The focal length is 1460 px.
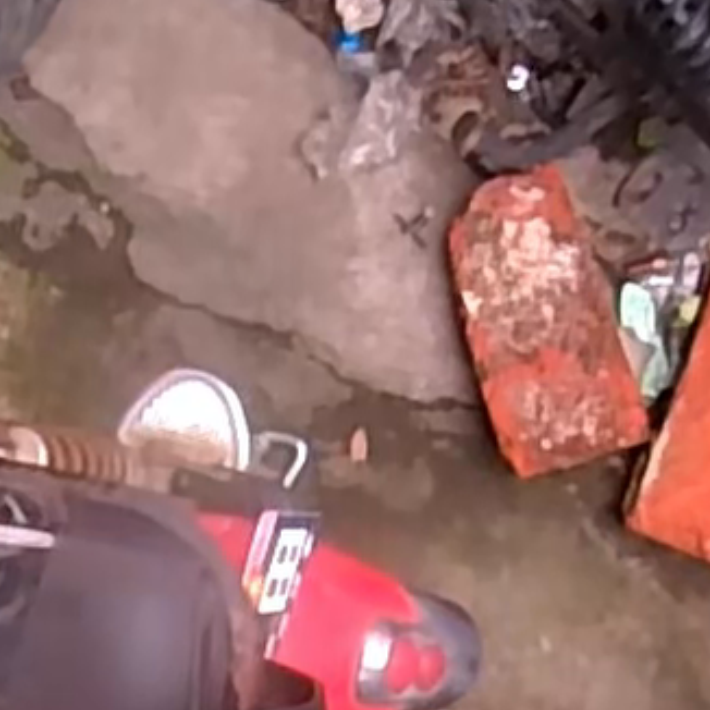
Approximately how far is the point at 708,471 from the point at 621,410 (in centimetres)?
8.6

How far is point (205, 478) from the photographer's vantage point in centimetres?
97.6

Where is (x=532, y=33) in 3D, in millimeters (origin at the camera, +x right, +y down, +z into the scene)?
(163, -295, 1319)

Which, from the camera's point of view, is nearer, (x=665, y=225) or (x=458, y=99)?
(x=665, y=225)

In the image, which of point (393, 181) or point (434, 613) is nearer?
point (434, 613)

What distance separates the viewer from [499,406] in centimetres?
119.6

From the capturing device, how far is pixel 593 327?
1.206 meters

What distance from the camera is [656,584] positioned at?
1.238m

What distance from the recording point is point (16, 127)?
134.8cm

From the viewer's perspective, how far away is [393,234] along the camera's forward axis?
4.215 feet

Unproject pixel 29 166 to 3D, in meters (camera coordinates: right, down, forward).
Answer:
(-0.299, -0.174, 1.343)

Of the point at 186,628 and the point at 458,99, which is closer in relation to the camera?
the point at 186,628

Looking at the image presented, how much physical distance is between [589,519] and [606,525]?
1.6 centimetres

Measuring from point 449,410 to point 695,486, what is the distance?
21.9 cm

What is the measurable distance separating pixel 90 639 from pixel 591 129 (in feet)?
2.613

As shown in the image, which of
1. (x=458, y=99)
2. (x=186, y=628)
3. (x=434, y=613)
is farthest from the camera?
(x=458, y=99)

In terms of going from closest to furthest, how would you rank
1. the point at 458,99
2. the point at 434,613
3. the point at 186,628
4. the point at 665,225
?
the point at 186,628 → the point at 434,613 → the point at 665,225 → the point at 458,99

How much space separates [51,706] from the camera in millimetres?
602

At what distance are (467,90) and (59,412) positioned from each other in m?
0.469

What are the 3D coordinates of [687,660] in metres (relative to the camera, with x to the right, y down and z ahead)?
(0.280, 0.257, 1.236)

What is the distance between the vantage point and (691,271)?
128.1 centimetres

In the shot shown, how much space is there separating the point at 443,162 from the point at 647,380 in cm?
26.8

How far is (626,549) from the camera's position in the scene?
1234mm
